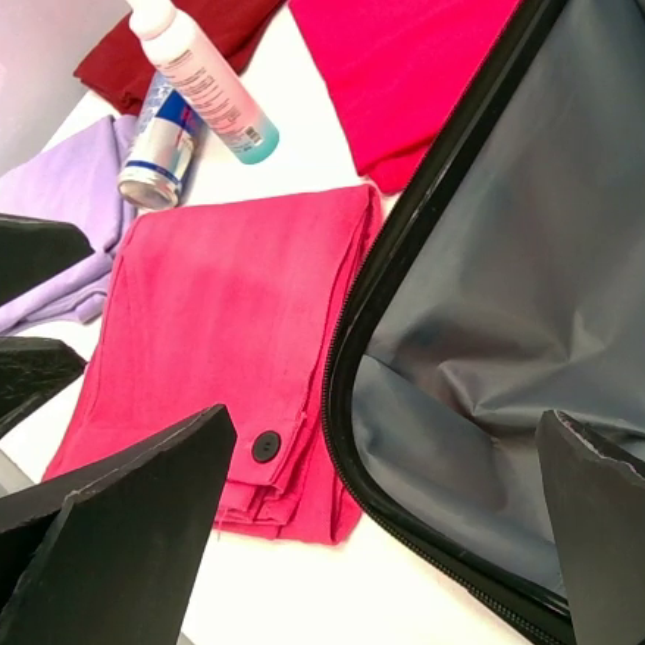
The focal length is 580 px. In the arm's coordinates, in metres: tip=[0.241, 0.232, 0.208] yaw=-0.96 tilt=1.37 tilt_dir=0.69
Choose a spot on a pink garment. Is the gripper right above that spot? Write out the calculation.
Pink garment: at (225, 298)
Where the gripper would land: (485, 509)
Error right in the picture ≈ -0.197 m
Error up in the picture ≈ 0.174 m
Picture right, in the arm's axes = (cos(yaw), sin(yaw)) = (cos(-0.96), sin(-0.96)) = (0.574, -0.819)
Picture up, in the arm's axes = (-sin(yaw), cos(yaw)) = (0.819, 0.574)
Move = error right · picture right + error up · picture up = -0.197 · (0.574, -0.819) + 0.174 · (0.819, 0.574) = (0.029, 0.261) m
Target = tip + move = (0.241, 0.232) + (0.029, 0.261) = (0.270, 0.493) m
Distance to move = √(0.029² + 0.261²) = 0.263 m
Lined up (within 0.02 m)? 0.263 ≥ 0.02, so no
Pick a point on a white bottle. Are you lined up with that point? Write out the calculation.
White bottle: at (177, 46)
Where the gripper would land: (485, 509)
Error right in the picture ≈ -0.194 m
Error up in the picture ≈ 0.329 m
Picture right, in the arm's axes = (cos(yaw), sin(yaw)) = (cos(-0.96), sin(-0.96)) = (0.574, -0.819)
Picture up, in the arm's axes = (-sin(yaw), cos(yaw)) = (0.819, 0.574)
Move = error right · picture right + error up · picture up = -0.194 · (0.574, -0.819) + 0.329 · (0.819, 0.574) = (0.158, 0.348) m
Target = tip + move = (0.241, 0.232) + (0.158, 0.348) = (0.399, 0.580) m
Distance to move = √(0.158² + 0.348²) = 0.382 m
Lined up (within 0.02 m)? 0.382 ≥ 0.02, so no
